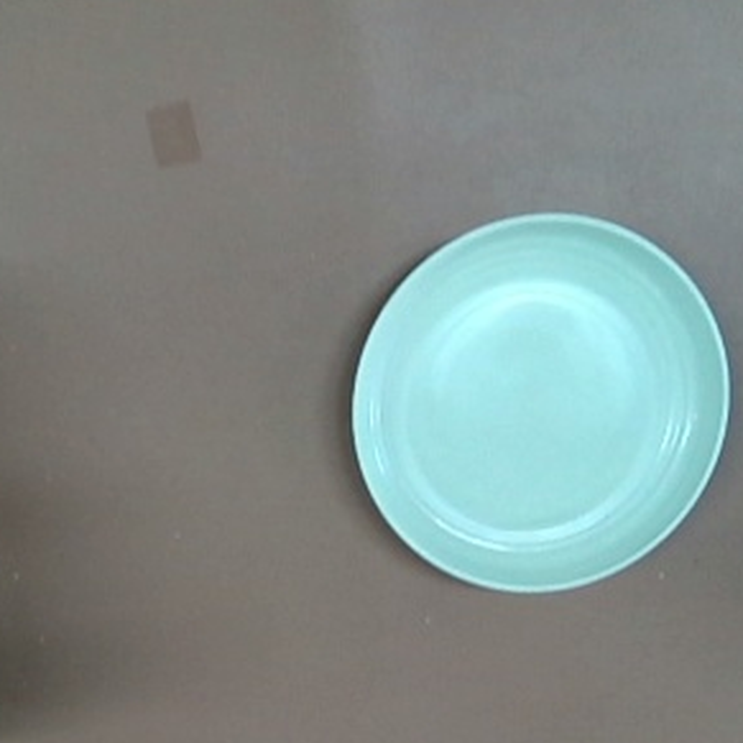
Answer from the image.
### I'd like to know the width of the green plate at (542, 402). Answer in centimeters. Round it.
20 cm

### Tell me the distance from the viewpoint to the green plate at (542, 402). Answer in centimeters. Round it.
54 cm

